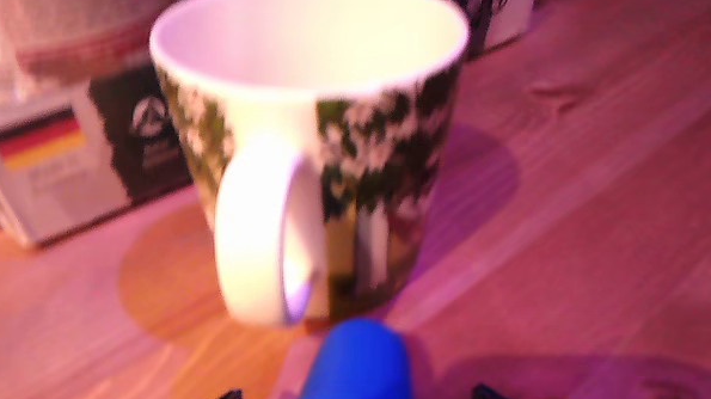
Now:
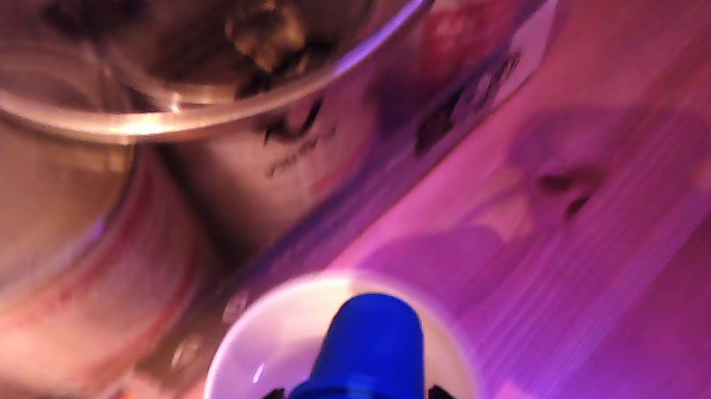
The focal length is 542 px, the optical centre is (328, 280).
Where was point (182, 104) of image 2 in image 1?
out of view
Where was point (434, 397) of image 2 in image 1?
on the gripper
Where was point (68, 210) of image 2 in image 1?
out of view
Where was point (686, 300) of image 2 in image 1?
[688, 168]
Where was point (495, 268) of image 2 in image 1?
[486, 140]
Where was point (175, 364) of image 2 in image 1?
[135, 125]
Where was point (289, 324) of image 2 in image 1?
[265, 26]
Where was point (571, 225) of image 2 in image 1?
[563, 118]
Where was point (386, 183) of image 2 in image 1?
hidden
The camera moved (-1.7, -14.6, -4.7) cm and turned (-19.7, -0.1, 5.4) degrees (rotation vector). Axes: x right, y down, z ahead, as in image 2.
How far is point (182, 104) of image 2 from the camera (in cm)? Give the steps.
In image 1: out of view, so can't triangulate
Depth by eye: about 15.9 cm
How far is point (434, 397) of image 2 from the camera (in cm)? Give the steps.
In image 1: it moves with the camera, so can't triangulate
Depth by eye: about 12.3 cm
